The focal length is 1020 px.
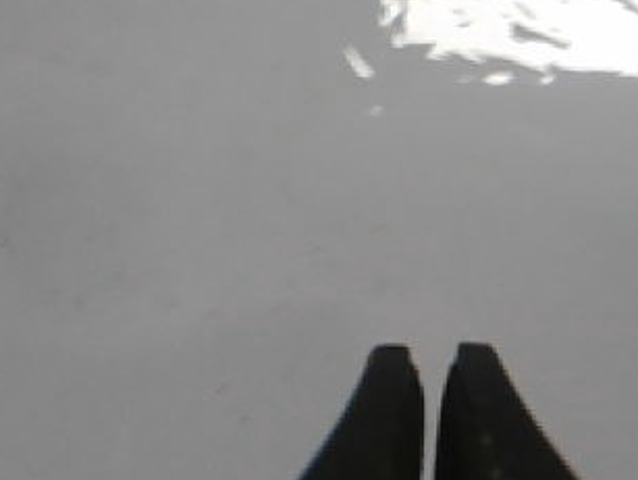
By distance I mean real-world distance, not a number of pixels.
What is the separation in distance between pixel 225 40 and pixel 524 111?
54 mm

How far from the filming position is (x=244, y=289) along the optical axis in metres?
0.172

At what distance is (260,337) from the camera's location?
171 millimetres

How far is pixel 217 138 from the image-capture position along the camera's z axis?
0.581 feet

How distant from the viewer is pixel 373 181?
17.6 centimetres

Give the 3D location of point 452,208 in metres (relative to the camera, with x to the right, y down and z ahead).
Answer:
(0.023, -0.005, 0.175)

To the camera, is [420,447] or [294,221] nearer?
[420,447]

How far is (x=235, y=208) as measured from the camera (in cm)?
17.5

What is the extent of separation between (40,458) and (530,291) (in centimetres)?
8.1

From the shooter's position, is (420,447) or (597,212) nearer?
(420,447)

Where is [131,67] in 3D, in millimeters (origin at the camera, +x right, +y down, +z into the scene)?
(-32, -30, 179)

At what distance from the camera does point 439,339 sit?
0.171m

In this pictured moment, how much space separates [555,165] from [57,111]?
0.086 m

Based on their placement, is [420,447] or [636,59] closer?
[420,447]

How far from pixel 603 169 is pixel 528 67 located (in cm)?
2.3

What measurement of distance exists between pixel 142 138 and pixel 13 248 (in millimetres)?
27

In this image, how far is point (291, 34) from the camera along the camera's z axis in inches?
7.12

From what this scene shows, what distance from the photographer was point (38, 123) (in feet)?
0.582

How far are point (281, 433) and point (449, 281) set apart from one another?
3.6 centimetres

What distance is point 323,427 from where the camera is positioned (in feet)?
0.551

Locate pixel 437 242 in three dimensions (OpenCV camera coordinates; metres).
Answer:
(0.020, 0.000, 0.174)
